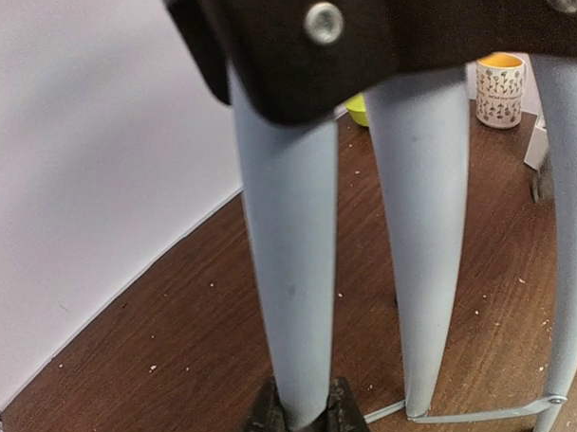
How far back from the lens is the mug near x=500, y=90 in inches? Digits only. -> 16.4
How far back from the lens is the point at x=527, y=363 in inches? Digits only. -> 8.5
How far back from the lens is the point at x=62, y=351 in inches? Digits only. -> 16.4
How far back from the lens is the point at x=508, y=245 in inches? Digits only. -> 12.3
How far back from the lens is the point at x=214, y=389 in inches? Digits only. -> 12.1
How far back from the lens is the point at x=319, y=389 in inches? Digits only. -> 2.7
the camera and the point at x=520, y=215 less than 10 inches apart? -> No.
Guess how far the point at x=356, y=220 is from the lens. (in inches) Digits only. -> 16.8
